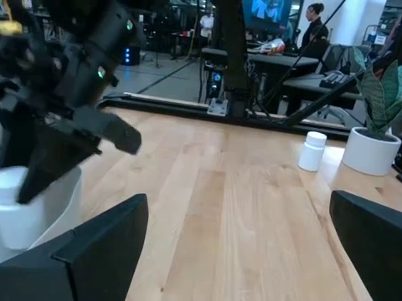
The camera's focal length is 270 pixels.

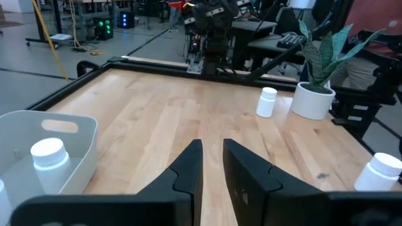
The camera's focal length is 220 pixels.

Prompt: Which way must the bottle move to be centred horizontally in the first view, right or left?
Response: Right.

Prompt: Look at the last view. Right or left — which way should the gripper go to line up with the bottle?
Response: Right.

